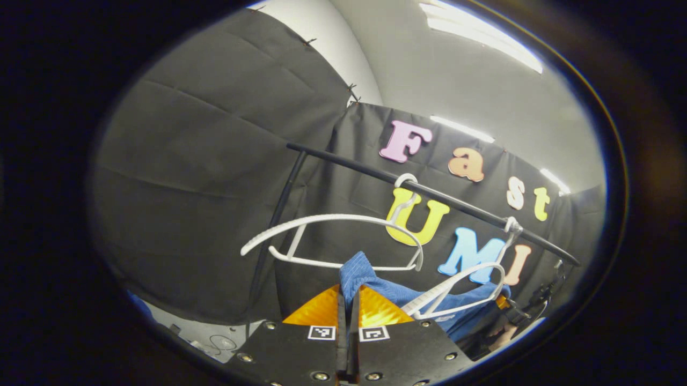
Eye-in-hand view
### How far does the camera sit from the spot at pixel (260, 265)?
367 mm

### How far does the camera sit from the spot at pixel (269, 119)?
717 mm

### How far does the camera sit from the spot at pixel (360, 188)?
889 mm

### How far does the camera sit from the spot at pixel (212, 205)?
586 mm

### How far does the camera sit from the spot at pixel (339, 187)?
909 mm

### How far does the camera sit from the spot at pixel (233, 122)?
559 mm

